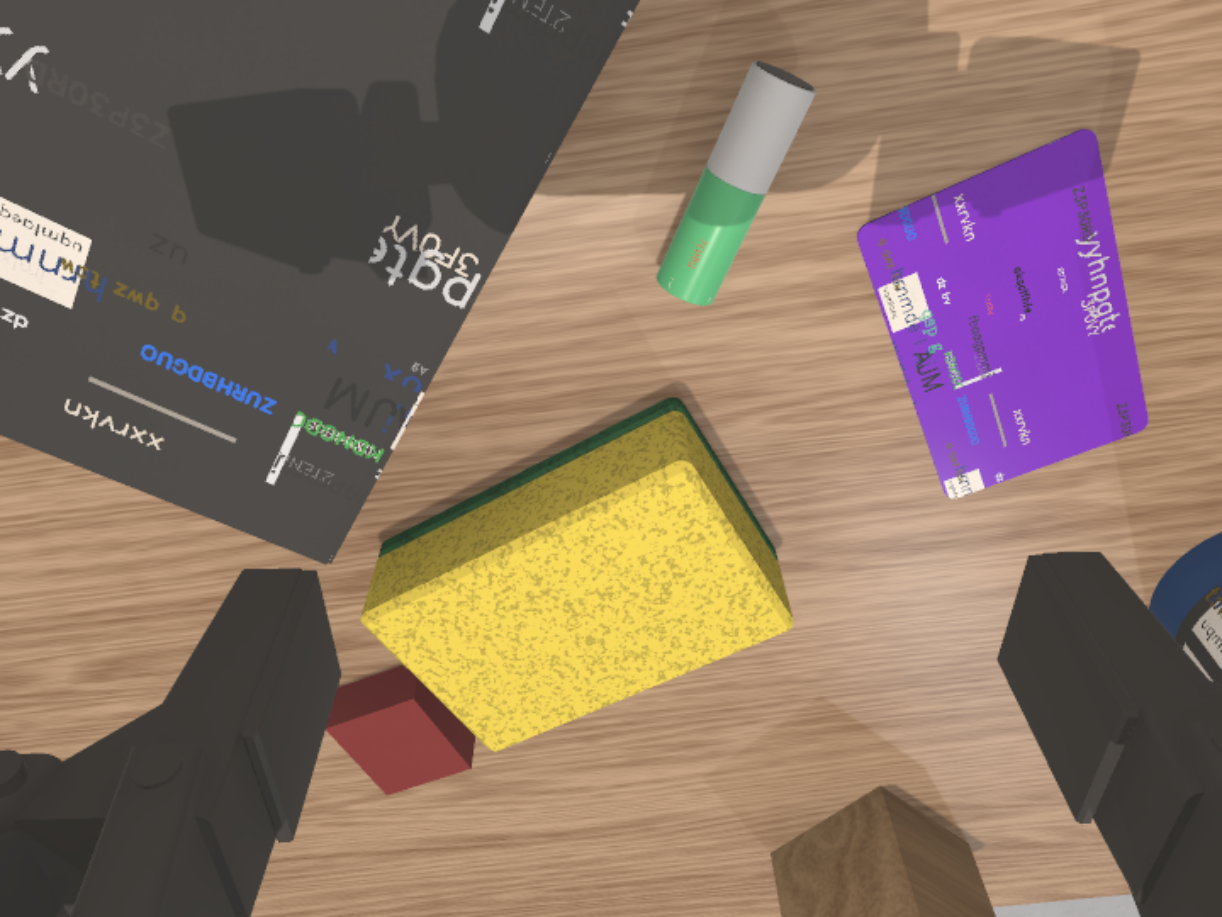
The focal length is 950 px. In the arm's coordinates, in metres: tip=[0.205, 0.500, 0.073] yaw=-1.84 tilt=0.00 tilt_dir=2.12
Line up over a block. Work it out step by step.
Block: at (399, 731)
Where the gripper would land: (635, 266)
Offset right in the image: about -0.071 m
Offset up in the image: about -0.140 m
Image right, in the arm's axes = (cos(yaw), sin(yaw)) = (cos(-1.84), sin(-1.84)) = (-0.266, -0.964)
Image up, in the arm's axes = (-sin(yaw), cos(yaw)) = (0.964, -0.266)
Move = offset right * image right + offset up * image up = -0.071 * (-0.266, -0.964) + (-0.140) * (0.964, -0.266) = (-0.116, 0.106) m
New position = tip + move = (0.205, 0.500) + (-0.116, 0.106) = (0.089, 0.606) m
Distance to move = sqrt((-0.116)^2 + 0.106^2) = 0.157 m
Lined up before moving (within 0.02 m)? 0.157 >= 0.02, so no
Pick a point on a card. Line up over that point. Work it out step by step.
Card: at (1010, 315)
Where the gripper would land: (635, 266)
Offset right in the image: about 0.091 m
Offset up in the image: about -0.013 m
Image right, in the arm's axes = (cos(yaw), sin(yaw)) = (cos(-1.84), sin(-1.84)) = (-0.266, -0.964)
Image up, in the arm's axes = (-sin(yaw), cos(yaw)) = (0.964, -0.266)
Move = offset right * image right + offset up * image up = 0.091 * (-0.266, -0.964) + (-0.013) * (0.964, -0.266) = (-0.037, -0.084) m
New position = tip + move = (0.205, 0.500) + (-0.037, -0.084) = (0.168, 0.416) m
Distance to move = sqrt((-0.037)^2 + (-0.084)^2) = 0.092 m
Lined up before moving (within 0.02 m)? 0.092 >= 0.02, so no
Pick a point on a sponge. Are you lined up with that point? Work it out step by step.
Sponge: at (579, 581)
Where the gripper would land: (635, 266)
Offset right in the image: about -0.015 m
Offset up in the image: about -0.069 m
Image right, in the arm's axes = (cos(yaw), sin(yaw)) = (cos(-1.84), sin(-1.84)) = (-0.266, -0.964)
Image up, in the arm's axes = (-sin(yaw), cos(yaw)) = (0.964, -0.266)
Move = offset right * image right + offset up * image up = -0.015 * (-0.266, -0.964) + (-0.069) * (0.964, -0.266) = (-0.063, 0.033) m
New position = tip + move = (0.205, 0.500) + (-0.063, 0.033) = (0.142, 0.533) m
Distance to move = sqrt((-0.063)^2 + 0.033^2) = 0.071 m
Lined up (within 0.02 m)? 0.071 >= 0.02, so no
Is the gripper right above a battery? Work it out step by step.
Battery: at (735, 182)
Where the gripper would land: (635, 266)
Offset right in the image: about 0.020 m
Offset up in the image: about 0.024 m
Image right, in the arm's axes = (cos(yaw), sin(yaw)) = (cos(-1.84), sin(-1.84)) = (-0.266, -0.964)
Image up, in the arm's axes = (-sin(yaw), cos(yaw)) = (0.964, -0.266)
Move = offset right * image right + offset up * image up = 0.020 * (-0.266, -0.964) + 0.024 * (0.964, -0.266) = (0.018, -0.026) m
New position = tip + move = (0.205, 0.500) + (0.018, -0.026) = (0.223, 0.474) m
Distance to move = sqrt(0.018^2 + (-0.026)^2) = 0.032 m
Lined up (within 0.02 m)? 0.032 >= 0.02, so no
